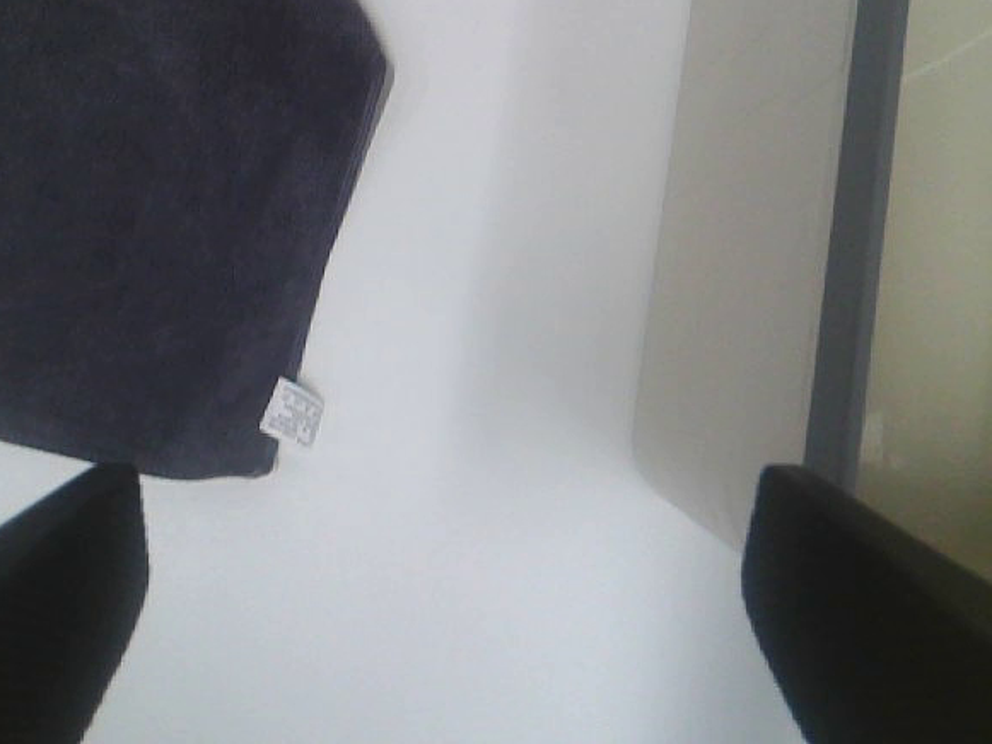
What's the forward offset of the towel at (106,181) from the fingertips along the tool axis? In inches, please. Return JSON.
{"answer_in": 10.7}

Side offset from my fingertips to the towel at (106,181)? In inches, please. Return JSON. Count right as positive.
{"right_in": -5.6}

